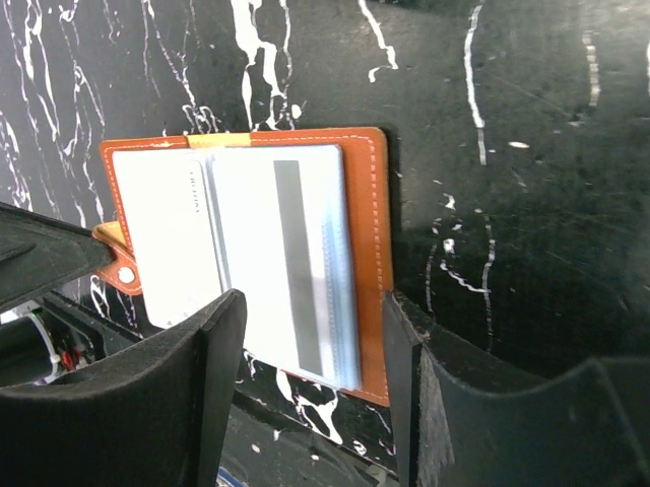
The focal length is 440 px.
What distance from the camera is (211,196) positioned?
0.600 ft

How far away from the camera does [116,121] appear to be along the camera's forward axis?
9.65 inches

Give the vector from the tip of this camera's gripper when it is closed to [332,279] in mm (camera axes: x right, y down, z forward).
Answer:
(8, -6, 9)

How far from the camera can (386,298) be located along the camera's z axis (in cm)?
13.4

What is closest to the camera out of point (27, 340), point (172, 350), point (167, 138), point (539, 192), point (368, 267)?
point (172, 350)

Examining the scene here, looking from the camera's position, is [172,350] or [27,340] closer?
[172,350]

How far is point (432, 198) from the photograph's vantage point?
0.135 meters

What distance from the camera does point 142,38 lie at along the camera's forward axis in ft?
0.685

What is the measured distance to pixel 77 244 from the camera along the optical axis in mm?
228

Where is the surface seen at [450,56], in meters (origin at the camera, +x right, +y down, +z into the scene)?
(0.034, -0.051, 0.120)

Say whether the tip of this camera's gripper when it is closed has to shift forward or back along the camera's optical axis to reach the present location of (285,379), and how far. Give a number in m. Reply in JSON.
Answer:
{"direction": "forward", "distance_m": 0.062}

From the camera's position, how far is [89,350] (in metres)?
0.377

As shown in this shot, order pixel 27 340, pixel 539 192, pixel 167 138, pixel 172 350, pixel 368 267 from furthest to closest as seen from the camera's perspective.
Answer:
pixel 27 340 > pixel 167 138 > pixel 368 267 > pixel 539 192 > pixel 172 350

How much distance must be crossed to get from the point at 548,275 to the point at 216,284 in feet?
0.446

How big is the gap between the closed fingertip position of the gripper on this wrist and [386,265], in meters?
0.028

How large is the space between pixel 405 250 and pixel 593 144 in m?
0.063

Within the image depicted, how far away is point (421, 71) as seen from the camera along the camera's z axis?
126mm

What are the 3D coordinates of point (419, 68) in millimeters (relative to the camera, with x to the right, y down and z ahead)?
(27, -50, 126)

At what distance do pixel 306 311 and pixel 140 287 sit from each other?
0.398 feet

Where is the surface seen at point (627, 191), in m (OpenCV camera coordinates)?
(0.072, -0.012, 0.102)

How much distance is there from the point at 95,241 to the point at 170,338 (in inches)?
6.30

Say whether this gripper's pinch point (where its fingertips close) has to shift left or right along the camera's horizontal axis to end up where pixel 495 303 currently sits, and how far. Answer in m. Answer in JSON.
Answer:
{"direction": "right", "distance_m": 0.056}

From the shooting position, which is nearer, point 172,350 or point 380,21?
point 172,350

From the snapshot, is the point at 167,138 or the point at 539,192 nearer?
the point at 539,192

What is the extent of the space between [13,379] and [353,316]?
377 millimetres

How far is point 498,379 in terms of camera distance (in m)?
0.070

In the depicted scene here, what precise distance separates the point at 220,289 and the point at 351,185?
0.280 ft
